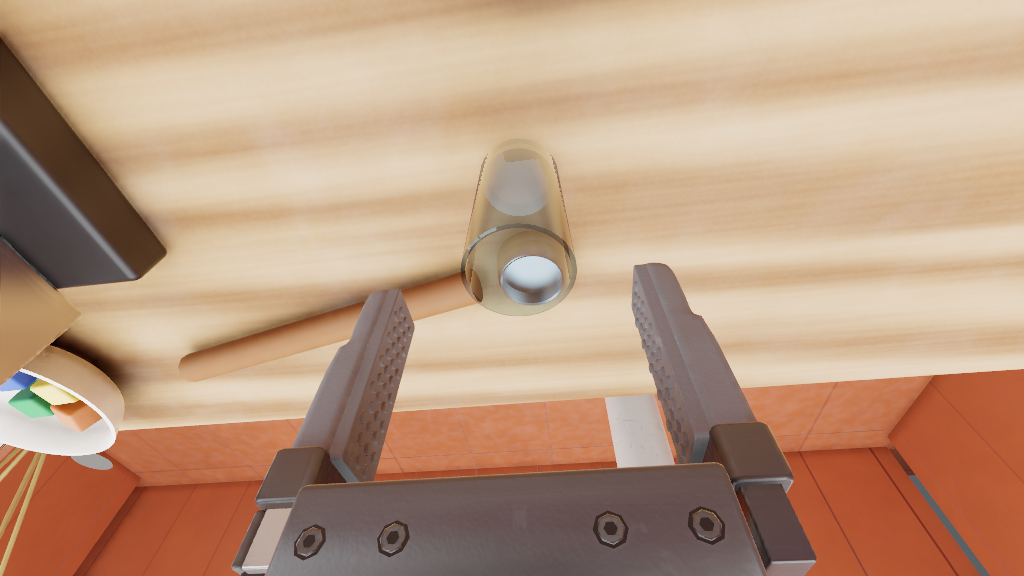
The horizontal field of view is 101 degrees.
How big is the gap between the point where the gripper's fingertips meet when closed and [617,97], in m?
0.094

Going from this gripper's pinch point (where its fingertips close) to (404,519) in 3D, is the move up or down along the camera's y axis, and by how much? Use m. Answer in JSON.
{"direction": "down", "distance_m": 0.032}

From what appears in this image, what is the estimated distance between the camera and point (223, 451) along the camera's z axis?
1881 mm

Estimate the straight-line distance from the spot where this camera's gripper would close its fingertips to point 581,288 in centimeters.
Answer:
10.4

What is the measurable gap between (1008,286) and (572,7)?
0.270 meters

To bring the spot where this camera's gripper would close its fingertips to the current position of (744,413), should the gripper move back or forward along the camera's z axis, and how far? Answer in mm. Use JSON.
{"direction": "back", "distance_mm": 50}

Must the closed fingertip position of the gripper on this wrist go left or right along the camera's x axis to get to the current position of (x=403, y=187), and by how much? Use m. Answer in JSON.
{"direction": "left", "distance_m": 0.051}

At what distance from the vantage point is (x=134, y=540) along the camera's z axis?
6.225ft

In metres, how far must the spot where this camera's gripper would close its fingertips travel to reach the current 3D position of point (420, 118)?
0.092

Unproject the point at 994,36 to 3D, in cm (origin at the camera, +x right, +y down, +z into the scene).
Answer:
(17.2, -9.0, 15.1)

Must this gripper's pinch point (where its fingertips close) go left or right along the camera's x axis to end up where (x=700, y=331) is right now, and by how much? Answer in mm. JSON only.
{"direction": "right", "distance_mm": 42}

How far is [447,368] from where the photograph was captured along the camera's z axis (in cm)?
27.1

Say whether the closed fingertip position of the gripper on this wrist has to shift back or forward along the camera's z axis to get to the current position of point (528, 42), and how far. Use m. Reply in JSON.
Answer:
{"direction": "forward", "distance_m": 0.024}

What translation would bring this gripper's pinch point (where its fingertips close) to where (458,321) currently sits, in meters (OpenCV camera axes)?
(-0.033, 0.017, 0.114)

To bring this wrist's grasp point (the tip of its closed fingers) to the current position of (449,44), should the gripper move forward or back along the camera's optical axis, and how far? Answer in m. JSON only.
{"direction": "forward", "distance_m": 0.025}

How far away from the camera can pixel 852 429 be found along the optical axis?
67.03 inches

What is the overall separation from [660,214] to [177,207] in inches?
8.96

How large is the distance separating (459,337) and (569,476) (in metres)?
0.191

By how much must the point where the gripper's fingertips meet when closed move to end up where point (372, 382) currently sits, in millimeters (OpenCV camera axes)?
(-35, 20, -28)

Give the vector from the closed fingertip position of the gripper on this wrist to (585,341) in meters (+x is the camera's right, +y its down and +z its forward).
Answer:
(0.042, 0.029, 0.123)
